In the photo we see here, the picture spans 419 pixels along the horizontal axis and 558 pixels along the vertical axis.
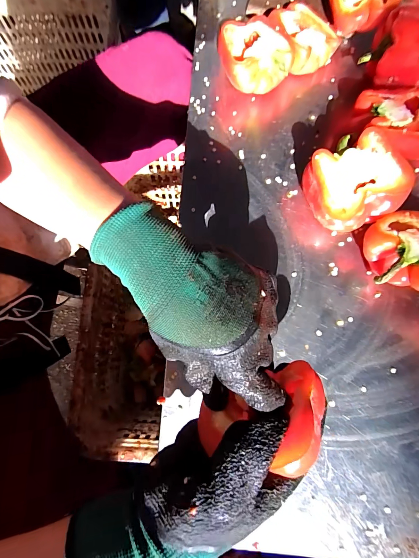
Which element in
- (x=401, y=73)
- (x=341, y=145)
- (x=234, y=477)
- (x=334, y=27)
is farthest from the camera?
(x=334, y=27)

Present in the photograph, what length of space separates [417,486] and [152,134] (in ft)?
1.805

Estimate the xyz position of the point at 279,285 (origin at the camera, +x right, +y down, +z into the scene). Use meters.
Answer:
(0.079, 0.006, 0.339)

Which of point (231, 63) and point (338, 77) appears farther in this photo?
point (338, 77)

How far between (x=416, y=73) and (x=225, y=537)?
50.5cm

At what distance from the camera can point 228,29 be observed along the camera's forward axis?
372 millimetres

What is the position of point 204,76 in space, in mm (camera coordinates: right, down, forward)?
(-11, -298, 393)

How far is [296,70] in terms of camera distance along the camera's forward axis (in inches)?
15.27

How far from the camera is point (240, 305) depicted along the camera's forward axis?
186 mm

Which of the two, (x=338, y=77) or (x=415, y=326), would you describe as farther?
(x=338, y=77)

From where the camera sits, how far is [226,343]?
177 mm

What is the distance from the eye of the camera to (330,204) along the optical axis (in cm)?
31.6

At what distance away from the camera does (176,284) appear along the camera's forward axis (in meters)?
0.180

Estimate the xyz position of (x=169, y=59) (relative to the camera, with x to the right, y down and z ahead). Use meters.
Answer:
(-0.057, -0.301, 0.360)

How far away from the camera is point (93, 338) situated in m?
0.420

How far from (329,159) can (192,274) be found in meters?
0.238

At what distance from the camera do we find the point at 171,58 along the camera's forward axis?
36.2cm

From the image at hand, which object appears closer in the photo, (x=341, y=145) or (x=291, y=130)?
(x=341, y=145)

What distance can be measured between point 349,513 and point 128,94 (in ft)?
1.754

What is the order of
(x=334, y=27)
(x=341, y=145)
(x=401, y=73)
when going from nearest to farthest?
1. (x=341, y=145)
2. (x=401, y=73)
3. (x=334, y=27)

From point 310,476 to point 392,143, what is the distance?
1.191 feet

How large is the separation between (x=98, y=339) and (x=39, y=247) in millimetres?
182

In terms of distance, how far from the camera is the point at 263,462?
185 mm
